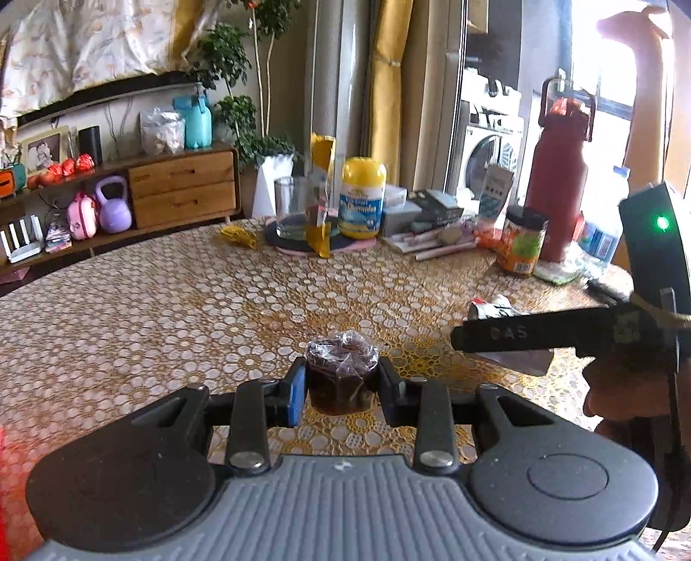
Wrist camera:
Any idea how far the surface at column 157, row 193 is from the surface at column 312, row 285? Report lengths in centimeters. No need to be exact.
Just about 122 centimeters.
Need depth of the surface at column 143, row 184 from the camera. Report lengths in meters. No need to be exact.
Around 1.15 meters.
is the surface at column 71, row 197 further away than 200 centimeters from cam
No.
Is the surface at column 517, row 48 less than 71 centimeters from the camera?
No.
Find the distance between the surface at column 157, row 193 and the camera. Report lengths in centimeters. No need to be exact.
The surface at column 157, row 193 sits about 120 centimeters away.
